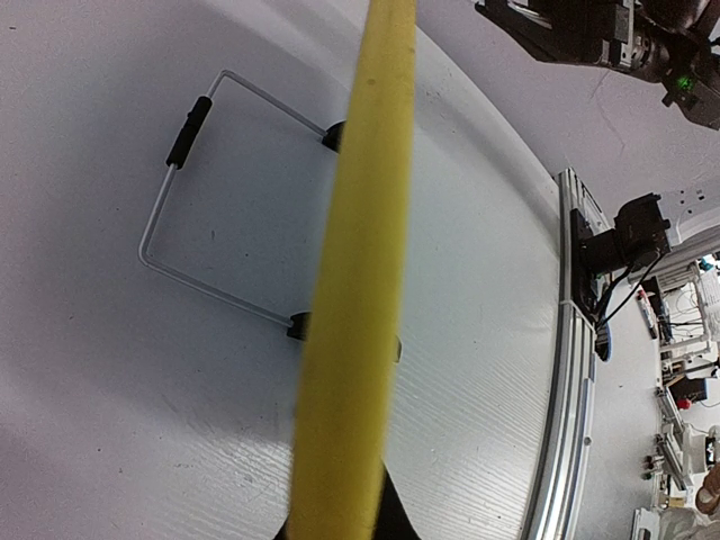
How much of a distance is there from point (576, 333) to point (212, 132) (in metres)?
0.47

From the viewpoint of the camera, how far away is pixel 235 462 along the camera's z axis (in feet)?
0.60

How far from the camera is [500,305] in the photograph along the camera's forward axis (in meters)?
0.37

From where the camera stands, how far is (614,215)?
0.67m

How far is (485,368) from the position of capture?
324 mm

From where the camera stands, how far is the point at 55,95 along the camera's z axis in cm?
18.2

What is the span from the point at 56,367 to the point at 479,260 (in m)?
0.36

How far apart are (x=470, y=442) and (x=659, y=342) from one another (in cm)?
88.9

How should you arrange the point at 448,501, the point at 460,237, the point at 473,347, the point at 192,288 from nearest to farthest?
the point at 192,288 < the point at 448,501 < the point at 473,347 < the point at 460,237

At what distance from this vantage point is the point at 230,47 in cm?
27.9

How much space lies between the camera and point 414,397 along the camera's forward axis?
0.27 metres

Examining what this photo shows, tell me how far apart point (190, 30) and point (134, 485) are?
326 mm

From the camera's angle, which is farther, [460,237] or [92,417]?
[460,237]

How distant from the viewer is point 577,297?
0.47m

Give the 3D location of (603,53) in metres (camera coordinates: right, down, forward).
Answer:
(0.173, -0.144, 0.196)

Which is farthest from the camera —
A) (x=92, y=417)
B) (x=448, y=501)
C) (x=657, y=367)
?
(x=657, y=367)

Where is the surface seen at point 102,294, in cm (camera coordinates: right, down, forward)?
(-13.0, 1.6, 17.3)

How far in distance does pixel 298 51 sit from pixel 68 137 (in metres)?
0.23

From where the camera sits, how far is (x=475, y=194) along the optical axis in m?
0.41

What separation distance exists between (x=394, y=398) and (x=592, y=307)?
1.338ft

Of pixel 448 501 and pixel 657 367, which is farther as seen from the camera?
pixel 657 367

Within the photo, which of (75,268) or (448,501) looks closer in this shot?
(75,268)

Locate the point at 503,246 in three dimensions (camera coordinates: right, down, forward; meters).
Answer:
(0.174, -0.018, 0.413)
